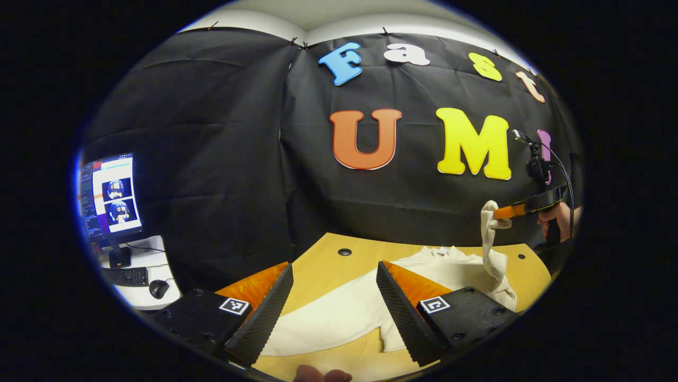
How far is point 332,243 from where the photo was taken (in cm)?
65.8

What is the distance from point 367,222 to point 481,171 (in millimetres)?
532

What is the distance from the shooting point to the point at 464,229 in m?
0.532

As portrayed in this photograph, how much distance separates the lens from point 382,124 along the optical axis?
619 mm

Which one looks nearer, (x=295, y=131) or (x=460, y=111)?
(x=460, y=111)

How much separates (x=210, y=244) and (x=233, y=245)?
122 mm

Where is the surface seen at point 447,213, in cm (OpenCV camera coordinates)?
(42.7, 8.1, 55.2)

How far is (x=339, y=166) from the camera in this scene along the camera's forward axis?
711mm

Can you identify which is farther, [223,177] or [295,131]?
[295,131]

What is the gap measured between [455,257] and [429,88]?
761 millimetres

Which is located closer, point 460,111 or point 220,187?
point 460,111

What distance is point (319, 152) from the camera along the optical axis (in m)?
0.720

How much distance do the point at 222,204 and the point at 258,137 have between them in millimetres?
374

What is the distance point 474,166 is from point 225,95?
3.555 feet

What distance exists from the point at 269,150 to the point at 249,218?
366 millimetres

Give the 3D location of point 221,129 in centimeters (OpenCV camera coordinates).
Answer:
(-49.8, -31.8, 55.0)

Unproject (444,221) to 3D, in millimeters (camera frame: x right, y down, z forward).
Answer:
(422, 120, 563)

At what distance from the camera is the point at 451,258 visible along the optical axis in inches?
18.48

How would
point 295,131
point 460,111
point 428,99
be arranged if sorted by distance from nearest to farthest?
1. point 460,111
2. point 428,99
3. point 295,131

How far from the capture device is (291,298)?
1.107 ft

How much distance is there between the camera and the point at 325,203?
759mm

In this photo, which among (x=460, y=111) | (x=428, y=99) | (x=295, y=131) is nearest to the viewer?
(x=460, y=111)

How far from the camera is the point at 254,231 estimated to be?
28.28 inches
